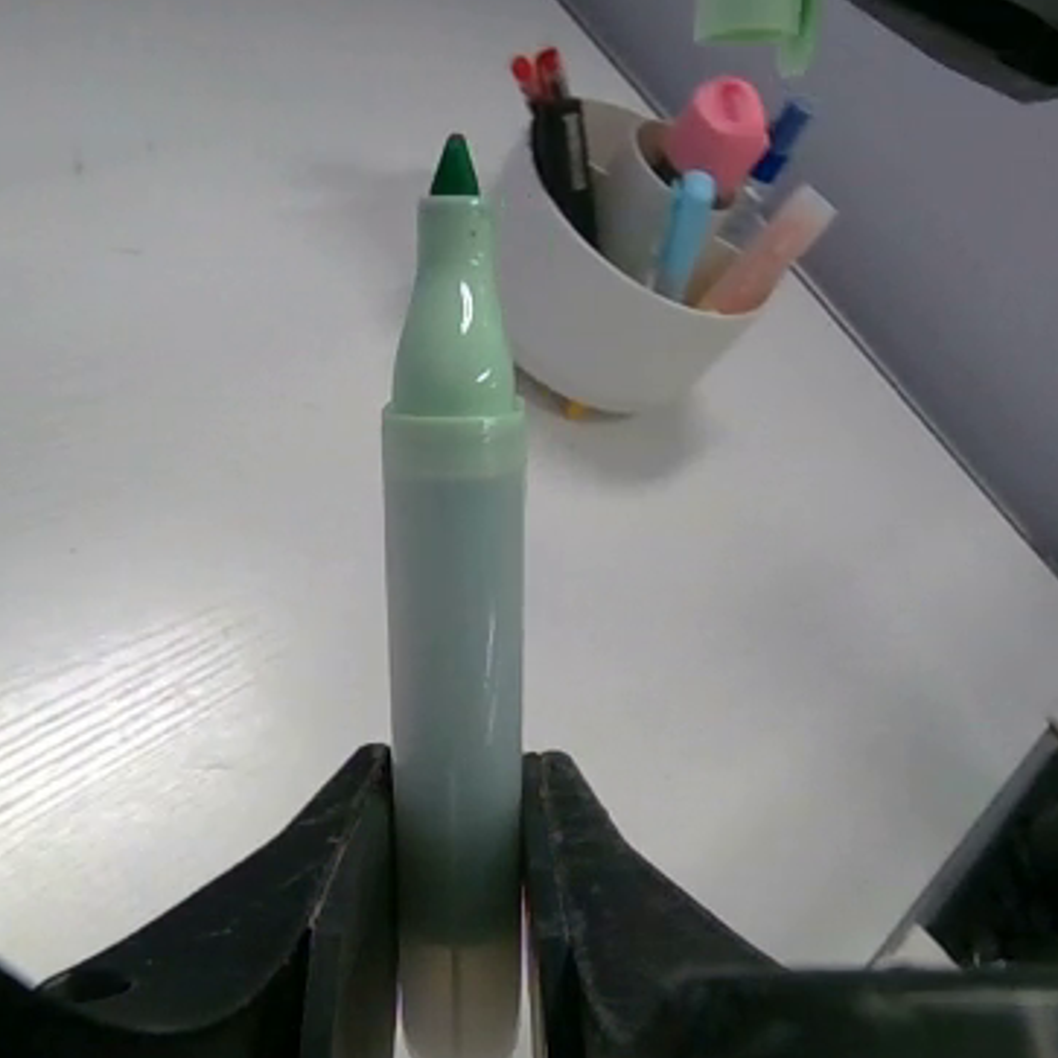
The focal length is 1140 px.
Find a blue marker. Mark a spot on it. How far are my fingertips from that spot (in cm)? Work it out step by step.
Where the fingertips would meet: pixel (464, 770), depth ~ 14.9 cm
Blue marker: pixel (692, 193), depth ~ 49.9 cm
Ahead = object depth - fingertip depth = 49.9 - 14.9 = 35.0 cm
Right of the fingertips ~ 8.6 cm
Down from the fingertips ~ -21.5 cm
Total distance = sqrt(ahead**2 + right**2 + down**2) = sqrt(35.0**2 + 8.6**2 + (-21.5)**2) = 42.0 cm
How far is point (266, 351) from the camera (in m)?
0.519
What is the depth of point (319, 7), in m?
0.679
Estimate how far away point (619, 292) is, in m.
0.519
